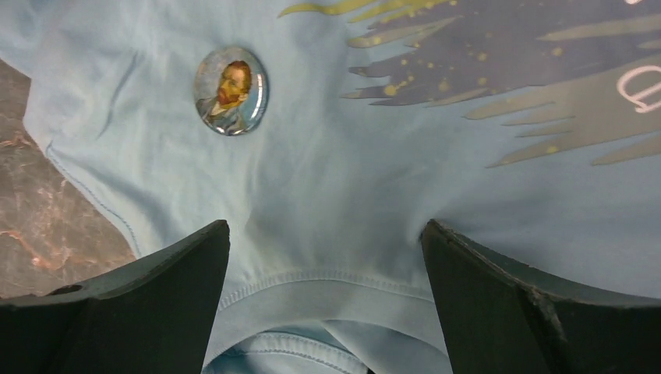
<question>How much farther forward along the tool axis is the light blue T-shirt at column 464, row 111 than the fingertips? Roughly is fine.</question>
<answer>0.03m</answer>
